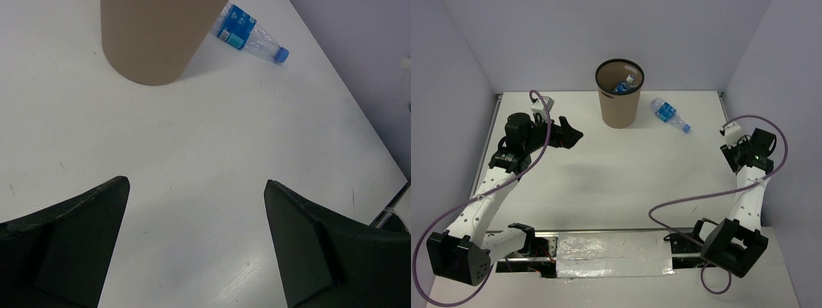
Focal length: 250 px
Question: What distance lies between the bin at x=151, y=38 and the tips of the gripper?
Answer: 27.1 centimetres

